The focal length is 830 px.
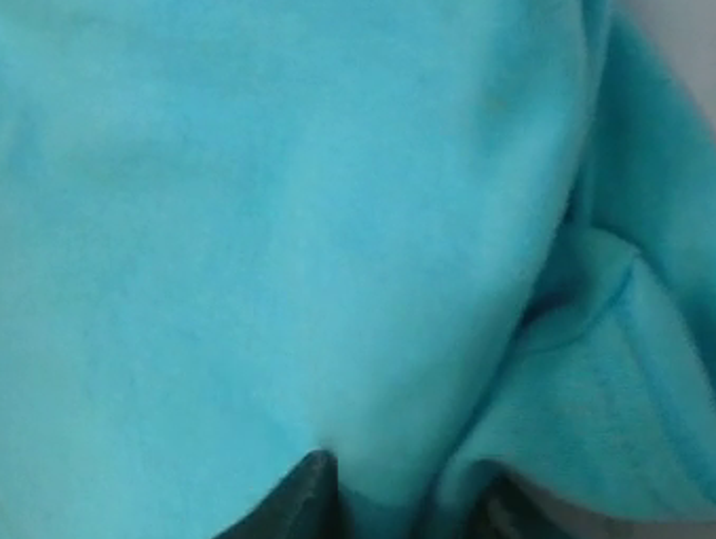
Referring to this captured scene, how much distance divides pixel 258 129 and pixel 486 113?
0.167 feet

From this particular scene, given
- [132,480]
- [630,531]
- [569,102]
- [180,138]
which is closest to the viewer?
[569,102]

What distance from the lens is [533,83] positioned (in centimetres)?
10.9

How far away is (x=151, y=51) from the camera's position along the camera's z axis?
0.17m

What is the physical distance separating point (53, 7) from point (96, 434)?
93 millimetres

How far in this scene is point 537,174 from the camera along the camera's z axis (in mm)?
108

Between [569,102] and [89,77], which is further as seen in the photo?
[89,77]

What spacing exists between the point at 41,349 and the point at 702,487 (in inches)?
6.22

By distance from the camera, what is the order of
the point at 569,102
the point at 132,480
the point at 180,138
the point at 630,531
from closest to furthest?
1. the point at 569,102
2. the point at 630,531
3. the point at 180,138
4. the point at 132,480

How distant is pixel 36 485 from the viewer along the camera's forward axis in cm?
21.2

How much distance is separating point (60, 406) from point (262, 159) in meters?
0.09

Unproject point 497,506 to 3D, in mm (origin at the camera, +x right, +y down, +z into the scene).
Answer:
(19, 32, 109)

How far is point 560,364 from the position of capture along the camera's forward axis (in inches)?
4.34

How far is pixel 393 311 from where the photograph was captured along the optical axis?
121 mm

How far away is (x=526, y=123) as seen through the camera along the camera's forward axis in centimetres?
11.0

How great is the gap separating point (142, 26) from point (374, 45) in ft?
0.19

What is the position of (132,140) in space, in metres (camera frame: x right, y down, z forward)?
(-0.045, -0.025, 0.173)

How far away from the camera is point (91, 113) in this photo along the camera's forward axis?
181 millimetres

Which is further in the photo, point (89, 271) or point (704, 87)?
point (89, 271)

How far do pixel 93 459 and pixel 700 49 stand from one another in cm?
15.3

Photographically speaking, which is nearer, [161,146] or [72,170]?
[161,146]

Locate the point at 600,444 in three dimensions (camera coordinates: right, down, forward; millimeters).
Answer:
(33, 24, 109)

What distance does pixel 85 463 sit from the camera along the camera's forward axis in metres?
0.20
